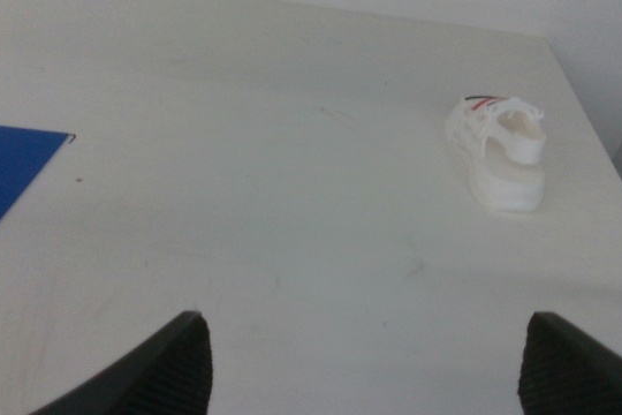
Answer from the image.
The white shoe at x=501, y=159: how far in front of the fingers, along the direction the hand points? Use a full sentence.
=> Depth-wise, along the approach, the white shoe at x=501, y=159 lies in front of the fingers by 260 mm.
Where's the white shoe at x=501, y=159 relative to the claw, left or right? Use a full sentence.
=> For alignment with the white shoe at x=501, y=159, the direction of travel is right.
